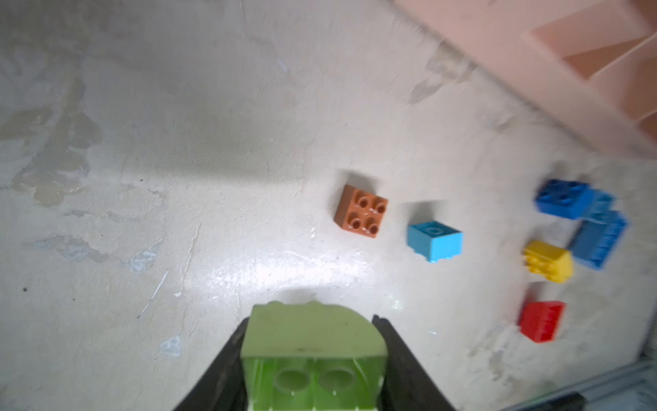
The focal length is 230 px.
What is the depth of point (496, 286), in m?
0.262
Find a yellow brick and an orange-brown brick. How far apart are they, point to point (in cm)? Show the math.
Yellow brick: pixel (548, 260), depth: about 24.2 cm
Orange-brown brick: pixel (361, 209), depth: about 17.0 cm
Difference in the image plane: about 21.8 cm
Depth difference = 24.2 - 17.0 = 7.2 cm
Straight-line distance = sqrt(difference in the image plane^2 + depth difference^2) = sqrt(21.8^2 + 7.2^2) = 23.0 cm
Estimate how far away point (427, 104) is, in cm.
18.9
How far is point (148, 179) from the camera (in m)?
0.146
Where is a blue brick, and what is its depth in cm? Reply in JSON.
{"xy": [434, 240], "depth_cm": 18.4}
